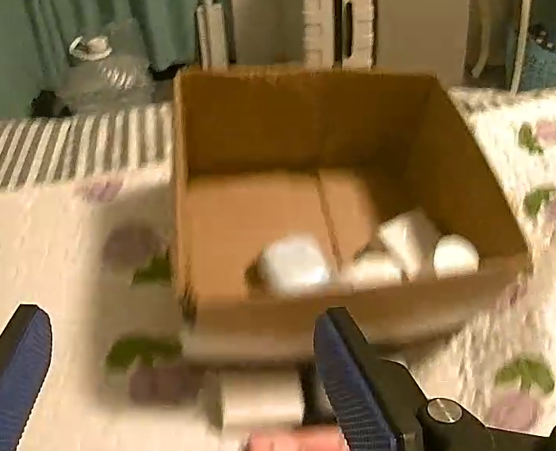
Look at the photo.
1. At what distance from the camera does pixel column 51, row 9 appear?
around 6.1 feet
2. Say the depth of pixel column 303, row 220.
around 1.3 feet
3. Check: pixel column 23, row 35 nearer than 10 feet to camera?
yes
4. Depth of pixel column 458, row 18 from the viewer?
around 5.5 feet
